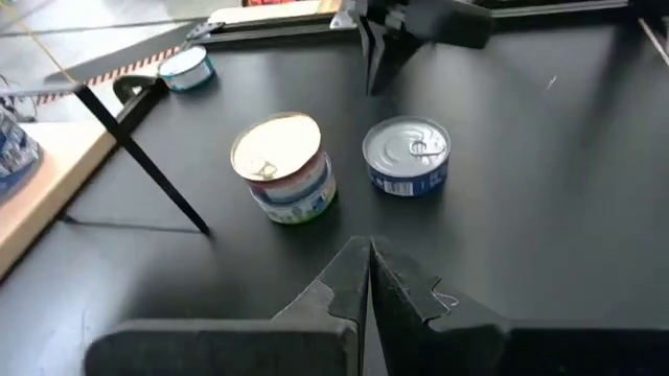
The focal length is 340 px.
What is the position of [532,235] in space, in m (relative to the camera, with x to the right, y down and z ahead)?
(0.167, 0.038, 0.287)

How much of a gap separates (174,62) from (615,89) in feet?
2.040

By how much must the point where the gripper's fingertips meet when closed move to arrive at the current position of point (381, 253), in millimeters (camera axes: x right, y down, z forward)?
(2, -2, -19)

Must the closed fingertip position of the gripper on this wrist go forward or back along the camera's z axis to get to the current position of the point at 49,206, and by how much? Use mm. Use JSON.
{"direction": "forward", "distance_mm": 102}

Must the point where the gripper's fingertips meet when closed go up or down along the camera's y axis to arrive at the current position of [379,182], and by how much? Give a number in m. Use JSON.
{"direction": "up", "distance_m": 0.028}

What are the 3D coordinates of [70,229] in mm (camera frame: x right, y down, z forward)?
(-322, 46, 404)

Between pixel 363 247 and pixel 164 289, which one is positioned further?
pixel 164 289

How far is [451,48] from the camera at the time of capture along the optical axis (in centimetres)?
48.7

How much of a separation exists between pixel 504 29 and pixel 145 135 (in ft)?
1.813

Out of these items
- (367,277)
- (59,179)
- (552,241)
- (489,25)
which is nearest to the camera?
(367,277)

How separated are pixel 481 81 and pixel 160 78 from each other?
501 mm

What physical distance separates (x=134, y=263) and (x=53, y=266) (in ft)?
0.341

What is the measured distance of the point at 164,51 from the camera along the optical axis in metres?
2.752

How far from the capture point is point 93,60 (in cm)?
293.4

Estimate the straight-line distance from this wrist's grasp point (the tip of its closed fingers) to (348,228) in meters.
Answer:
0.219

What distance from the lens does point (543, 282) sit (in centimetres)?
26.1

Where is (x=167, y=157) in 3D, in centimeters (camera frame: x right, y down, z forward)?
(-22.9, -4.6, 45.5)

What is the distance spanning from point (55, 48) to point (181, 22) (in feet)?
4.355

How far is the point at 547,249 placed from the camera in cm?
27.7

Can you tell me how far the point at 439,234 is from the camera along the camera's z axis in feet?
1.001

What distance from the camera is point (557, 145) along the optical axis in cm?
34.2

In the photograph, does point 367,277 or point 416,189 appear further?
point 416,189

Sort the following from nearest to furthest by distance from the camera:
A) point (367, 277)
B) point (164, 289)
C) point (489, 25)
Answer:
1. point (367, 277)
2. point (489, 25)
3. point (164, 289)

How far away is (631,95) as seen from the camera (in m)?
0.366

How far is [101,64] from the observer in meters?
2.841

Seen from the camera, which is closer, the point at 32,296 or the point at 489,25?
the point at 489,25

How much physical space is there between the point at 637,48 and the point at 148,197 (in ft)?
2.055
